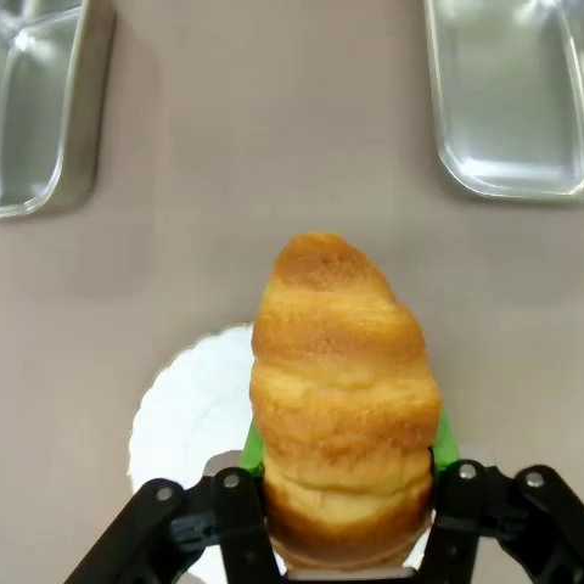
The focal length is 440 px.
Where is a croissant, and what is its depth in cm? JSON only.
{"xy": [342, 353], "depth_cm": 10.6}
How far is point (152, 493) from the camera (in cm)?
10.1
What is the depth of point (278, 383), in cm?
10.9
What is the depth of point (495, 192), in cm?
21.0
